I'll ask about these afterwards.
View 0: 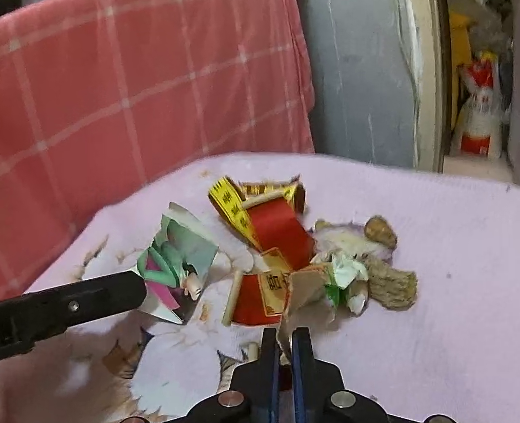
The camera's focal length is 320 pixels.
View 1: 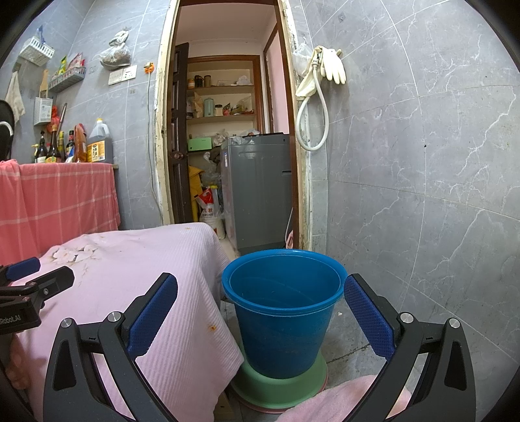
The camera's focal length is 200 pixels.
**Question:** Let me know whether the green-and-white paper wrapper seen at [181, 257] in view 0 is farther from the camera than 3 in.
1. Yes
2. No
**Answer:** 1.

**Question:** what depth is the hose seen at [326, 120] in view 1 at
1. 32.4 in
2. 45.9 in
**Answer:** 1.

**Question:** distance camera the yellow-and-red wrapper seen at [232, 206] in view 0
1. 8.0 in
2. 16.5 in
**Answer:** 1.

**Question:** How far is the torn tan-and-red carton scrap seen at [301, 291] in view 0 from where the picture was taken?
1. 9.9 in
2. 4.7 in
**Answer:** 2.

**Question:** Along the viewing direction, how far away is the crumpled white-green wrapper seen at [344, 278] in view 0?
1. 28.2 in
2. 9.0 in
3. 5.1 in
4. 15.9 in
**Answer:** 3.

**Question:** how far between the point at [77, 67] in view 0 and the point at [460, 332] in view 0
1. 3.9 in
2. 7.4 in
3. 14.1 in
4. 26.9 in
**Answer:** 3.

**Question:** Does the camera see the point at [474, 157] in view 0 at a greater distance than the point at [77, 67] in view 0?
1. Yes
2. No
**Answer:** 1.

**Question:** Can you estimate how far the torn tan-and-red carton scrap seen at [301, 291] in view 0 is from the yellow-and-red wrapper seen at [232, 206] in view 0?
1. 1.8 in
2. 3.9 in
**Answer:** 2.

